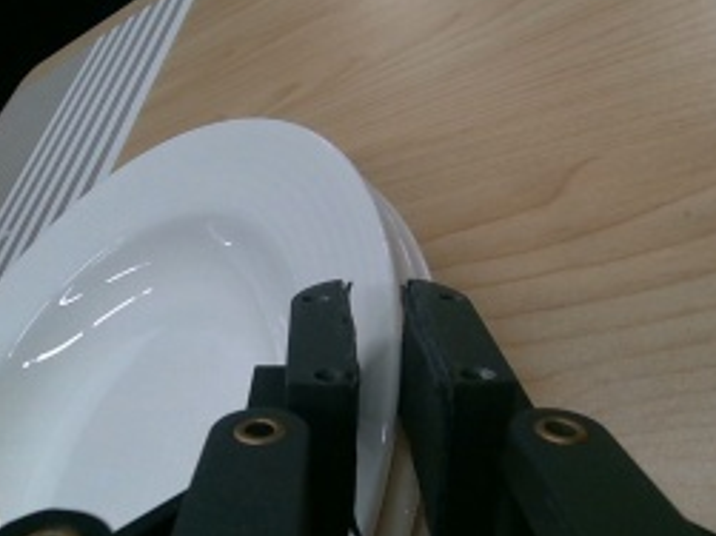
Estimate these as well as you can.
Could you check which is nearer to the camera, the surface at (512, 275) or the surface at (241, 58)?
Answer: the surface at (512, 275)
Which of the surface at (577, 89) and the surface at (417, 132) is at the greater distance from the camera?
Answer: the surface at (417, 132)
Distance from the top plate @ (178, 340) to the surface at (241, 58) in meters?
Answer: 0.212m
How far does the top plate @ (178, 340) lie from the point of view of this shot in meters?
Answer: 0.200m
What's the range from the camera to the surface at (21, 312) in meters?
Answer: 0.222m
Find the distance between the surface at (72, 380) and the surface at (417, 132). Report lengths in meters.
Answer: 0.154m
